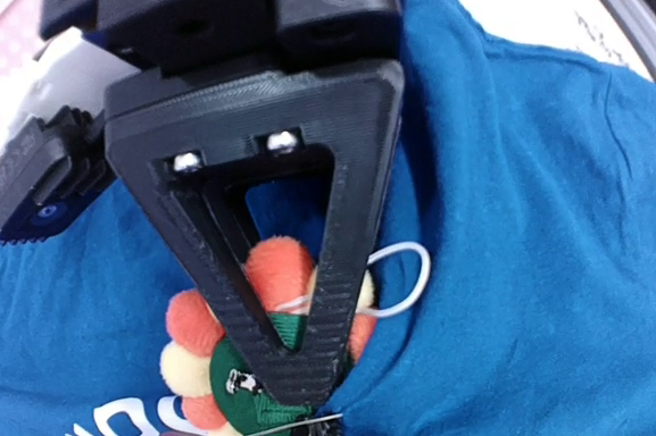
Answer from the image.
To list the plush toy at [225, 403] after the clothing at [521, 391] when naming things across the image from one edge to the other, which edge, left or right, do you begin at?
Options: right | left
right
If the picture stays fixed, which way must the frame move to put the clothing at [521, 391] in the centre, right or left?
Options: right | left
right
